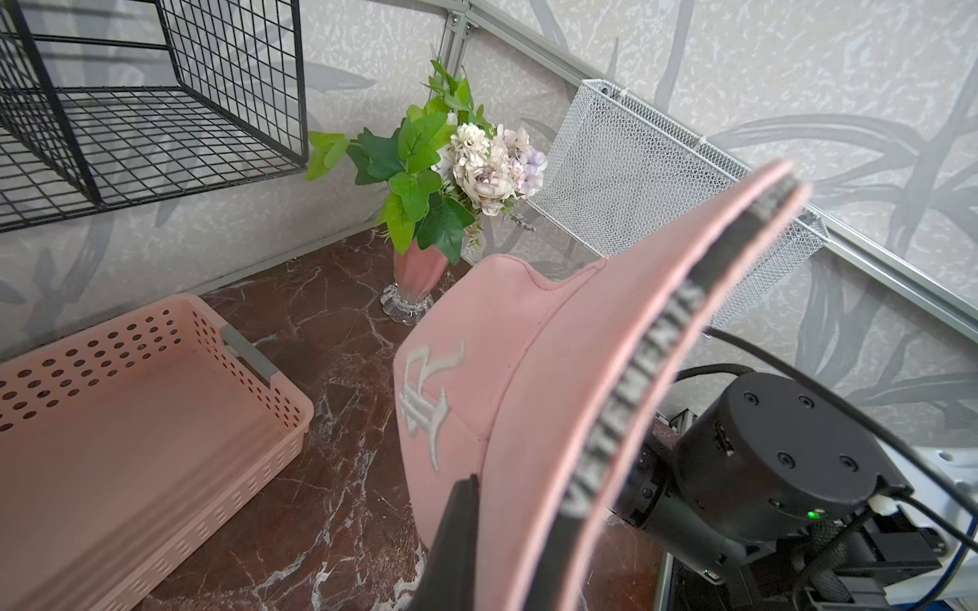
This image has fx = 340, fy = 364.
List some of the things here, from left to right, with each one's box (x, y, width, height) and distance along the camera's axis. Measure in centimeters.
1. artificial flower bouquet: [307, 61, 240, 203]; 36.6 cm
2. pink flower vase: [380, 241, 68, 84]; 51.0 cm
3. white mesh basket: [530, 79, 296, 247]; 57.7 cm

